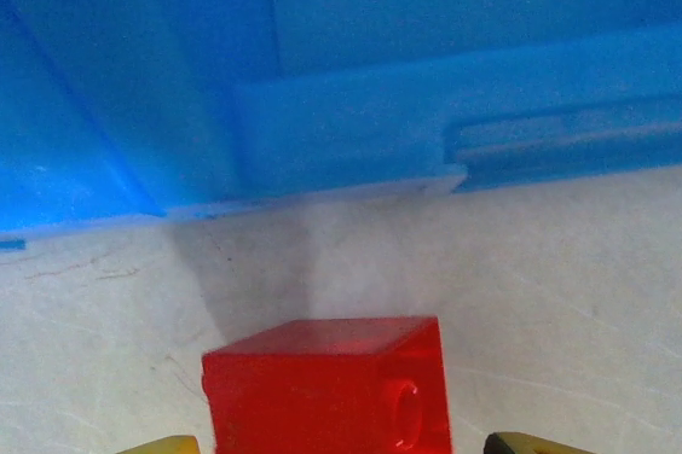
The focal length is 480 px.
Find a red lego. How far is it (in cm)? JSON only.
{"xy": [328, 418], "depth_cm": 8.5}
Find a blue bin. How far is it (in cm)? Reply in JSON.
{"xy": [353, 123], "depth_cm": 5.9}
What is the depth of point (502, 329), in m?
0.118
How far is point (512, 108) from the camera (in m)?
0.060
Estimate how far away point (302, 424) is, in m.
0.087
